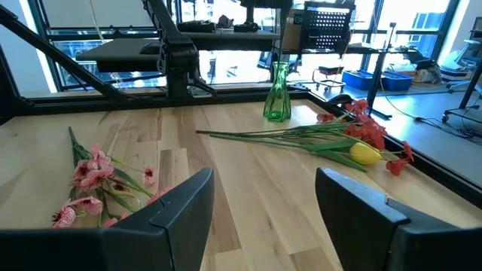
(1) If the camera panned right, would the green leaf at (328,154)'s distance from the centre of the view grow?
1. yes
2. no
Solution: 2
(2) Between saying the green leaf is on the photo's right and saying it is on the photo's left, which is accurate, the first or the second?
1. the second
2. the first
Solution: 2
(3) Suppose the yellow bloom moved straight down the image without any sideways drift. Would it end up in the left half of the frame?
1. no
2. yes
Solution: 1
